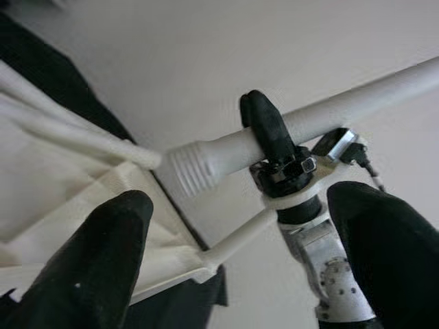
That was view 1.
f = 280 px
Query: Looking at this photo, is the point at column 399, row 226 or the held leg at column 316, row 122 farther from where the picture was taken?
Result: held leg at column 316, row 122
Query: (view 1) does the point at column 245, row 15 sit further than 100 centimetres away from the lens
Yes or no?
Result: No
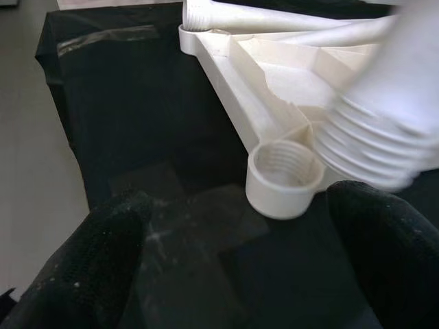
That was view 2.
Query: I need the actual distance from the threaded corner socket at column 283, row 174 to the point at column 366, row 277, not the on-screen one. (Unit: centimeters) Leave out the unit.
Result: 14.9
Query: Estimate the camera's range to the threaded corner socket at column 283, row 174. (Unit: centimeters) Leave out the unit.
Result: 22.6
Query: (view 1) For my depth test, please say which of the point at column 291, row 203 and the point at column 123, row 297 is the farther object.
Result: point at column 291, row 203
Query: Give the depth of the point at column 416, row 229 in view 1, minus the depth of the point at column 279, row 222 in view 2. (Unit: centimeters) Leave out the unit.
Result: -15.6
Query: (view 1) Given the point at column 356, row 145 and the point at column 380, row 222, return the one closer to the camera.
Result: point at column 380, row 222
